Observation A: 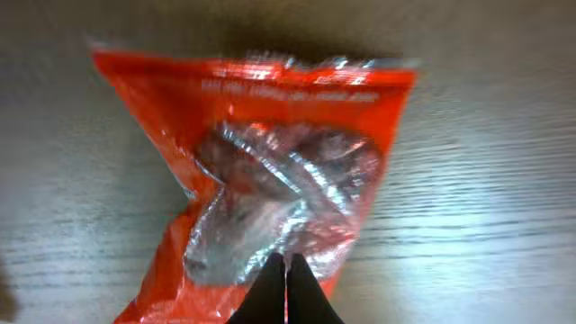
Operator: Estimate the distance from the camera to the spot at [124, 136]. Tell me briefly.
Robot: Close to 5.6 in.
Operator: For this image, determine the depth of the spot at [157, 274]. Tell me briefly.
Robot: Estimated at 6.2 in.
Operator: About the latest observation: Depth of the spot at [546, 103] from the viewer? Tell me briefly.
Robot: About 5.3 in from the camera.
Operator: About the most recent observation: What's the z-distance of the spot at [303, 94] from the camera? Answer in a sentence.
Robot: That's 5.0 in.
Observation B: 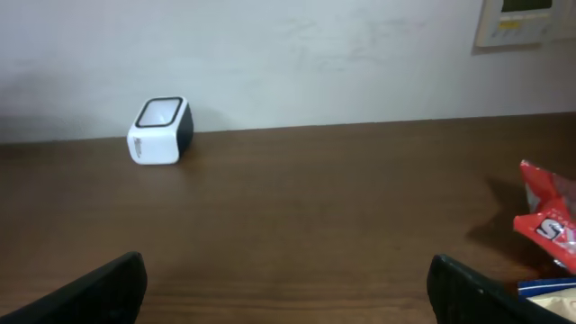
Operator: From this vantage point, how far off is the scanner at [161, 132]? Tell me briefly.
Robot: Roughly 19.5 in from the viewpoint.
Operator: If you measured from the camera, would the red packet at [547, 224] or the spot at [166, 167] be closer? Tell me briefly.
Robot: The red packet at [547, 224], by the look of it.
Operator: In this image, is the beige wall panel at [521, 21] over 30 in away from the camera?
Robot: no
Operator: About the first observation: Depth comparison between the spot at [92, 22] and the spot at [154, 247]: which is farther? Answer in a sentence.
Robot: The more distant is the spot at [154, 247].
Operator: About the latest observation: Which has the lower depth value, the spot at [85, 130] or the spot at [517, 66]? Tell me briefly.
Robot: The spot at [517, 66], I think.
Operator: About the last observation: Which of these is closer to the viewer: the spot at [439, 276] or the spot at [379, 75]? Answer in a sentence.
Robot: Pretty sure it's the spot at [439, 276].
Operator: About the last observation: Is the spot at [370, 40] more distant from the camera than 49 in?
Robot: no
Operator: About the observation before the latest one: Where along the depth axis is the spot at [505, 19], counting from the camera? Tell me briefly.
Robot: Somewhere near 4.8 in.
